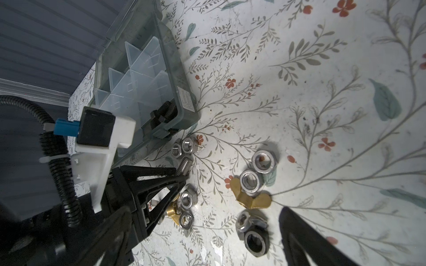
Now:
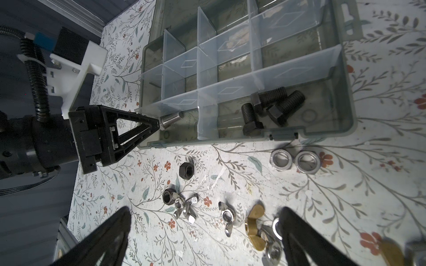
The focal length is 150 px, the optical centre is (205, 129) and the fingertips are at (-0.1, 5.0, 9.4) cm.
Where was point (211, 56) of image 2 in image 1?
[127, 96]
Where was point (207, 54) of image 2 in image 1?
[122, 96]
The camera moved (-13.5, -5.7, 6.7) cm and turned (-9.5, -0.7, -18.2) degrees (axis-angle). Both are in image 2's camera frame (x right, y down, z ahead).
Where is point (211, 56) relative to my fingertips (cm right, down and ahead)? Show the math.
In image 1: (127, 96)
Lens distortion: small
Corrected for the turn = (127, 96) rotated by (9.5, 0.7, 18.2) degrees = (143, 45)
Disparity in x = 143 - 211 = -68 px
Pixels from centre = 143 - 205 = -62 px
Depth = (focal length · move right - pixels from centre · move ahead) / disparity = (150 · (-13.5) - (-62) · 6.7) / (-68) = (-2025 - (-415.4)) / (-68) = -1609.6 / (-68) = 23.7 cm
Right of the camera ≈ 0.9 cm
Down from the camera ≈ -10.9 cm
Offset = (right, down, depth) - fingertips = (0.9, -10.9, 23.7) - (-0.1, 5.0, 9.4) = (1.0, -15.9, 14.3) cm
Would the fingertips close on that exact spot? no
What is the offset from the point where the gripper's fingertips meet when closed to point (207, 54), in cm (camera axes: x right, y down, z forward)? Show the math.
In image 1: (122, 96)
Lens distortion: small
Corrected for the turn = (122, 96) rotated by (9.5, 0.7, 18.2) degrees = (138, 43)
Disparity in x = 138 - 207 = -69 px
Pixels from centre = 138 - 205 = -67 px
Depth = (focal length · move right - pixels from centre · move ahead) / disparity = (150 · (-13.5) - (-67) · 6.7) / (-69) = (-2025 - (-448.9)) / (-69) = -1576.1 / (-69) = 22.8 cm
Right of the camera ≈ 0.3 cm
Down from the camera ≈ -10.7 cm
Offset = (right, down, depth) - fingertips = (0.3, -10.7, 22.8) - (-0.1, 5.0, 9.4) = (0.4, -15.7, 13.4) cm
Would the fingertips close on that exact spot? no
